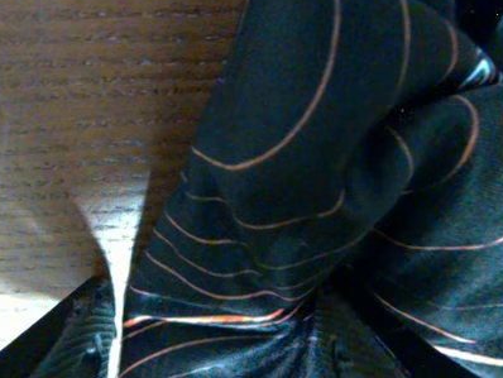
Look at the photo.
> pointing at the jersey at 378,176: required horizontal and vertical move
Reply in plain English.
The end effector points straight at the jersey at 378,176 after shifting 0.030 m right and 0.036 m up.
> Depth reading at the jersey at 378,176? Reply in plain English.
The image puts the jersey at 378,176 at a depth of 0.073 m.
